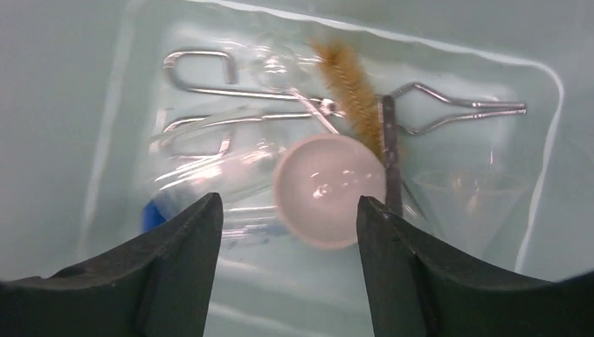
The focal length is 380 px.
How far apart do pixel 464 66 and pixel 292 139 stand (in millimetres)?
120

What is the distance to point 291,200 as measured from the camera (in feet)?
0.856

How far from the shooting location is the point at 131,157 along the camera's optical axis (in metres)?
0.272

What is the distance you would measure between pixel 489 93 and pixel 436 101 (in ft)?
0.113

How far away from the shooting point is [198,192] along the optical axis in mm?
269

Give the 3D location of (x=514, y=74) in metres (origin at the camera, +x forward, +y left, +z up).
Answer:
(0.244, -0.142, 0.061)

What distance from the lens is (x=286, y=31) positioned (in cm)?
25.4

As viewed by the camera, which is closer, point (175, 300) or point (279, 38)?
point (175, 300)

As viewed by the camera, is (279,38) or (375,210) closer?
(375,210)

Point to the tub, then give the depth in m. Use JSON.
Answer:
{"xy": [7, 51], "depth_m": 0.277}

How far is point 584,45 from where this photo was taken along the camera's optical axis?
0.788 ft

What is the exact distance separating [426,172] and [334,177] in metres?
0.062

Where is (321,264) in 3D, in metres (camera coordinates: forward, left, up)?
(0.264, -0.017, -0.066)

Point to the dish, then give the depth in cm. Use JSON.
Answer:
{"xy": [326, 189], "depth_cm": 26.0}

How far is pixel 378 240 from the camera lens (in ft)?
0.370

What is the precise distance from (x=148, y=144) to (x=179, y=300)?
7.76 inches

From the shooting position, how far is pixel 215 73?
26.2 cm

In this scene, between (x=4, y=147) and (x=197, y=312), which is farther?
(x=4, y=147)

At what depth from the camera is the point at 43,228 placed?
0.282 metres
